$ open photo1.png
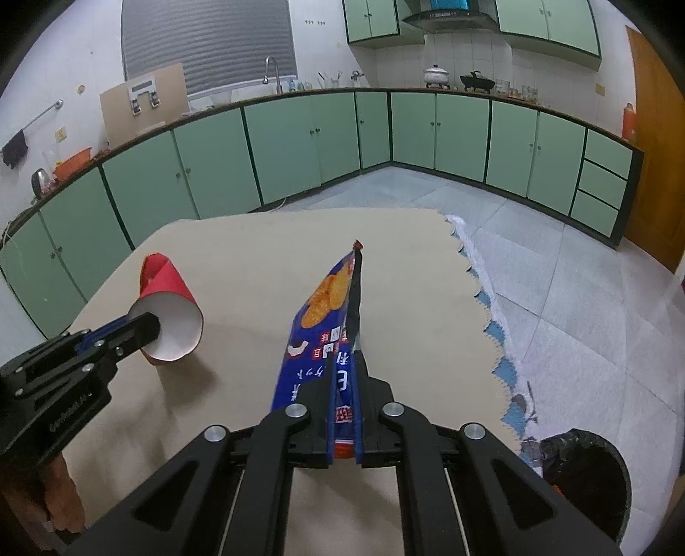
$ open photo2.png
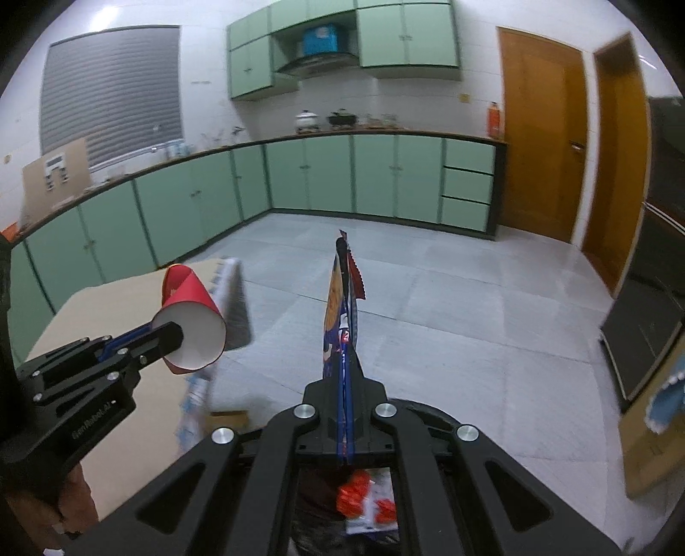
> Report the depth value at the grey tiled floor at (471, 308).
about 117.4 centimetres
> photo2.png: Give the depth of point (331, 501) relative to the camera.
about 42.1 centimetres
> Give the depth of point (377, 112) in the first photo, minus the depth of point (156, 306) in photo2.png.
152.9 centimetres
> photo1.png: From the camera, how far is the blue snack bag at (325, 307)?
about 15.3 centimetres
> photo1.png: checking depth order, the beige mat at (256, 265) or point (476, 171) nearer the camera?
the beige mat at (256, 265)
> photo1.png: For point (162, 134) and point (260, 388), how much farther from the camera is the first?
about 80.0 centimetres
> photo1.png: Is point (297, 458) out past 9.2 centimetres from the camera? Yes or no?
no
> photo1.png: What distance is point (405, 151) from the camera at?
about 213.5 centimetres
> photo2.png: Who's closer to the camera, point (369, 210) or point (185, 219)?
point (185, 219)
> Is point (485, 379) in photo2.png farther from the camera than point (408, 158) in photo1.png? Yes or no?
no
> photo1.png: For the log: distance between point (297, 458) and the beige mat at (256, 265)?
about 25.8 centimetres
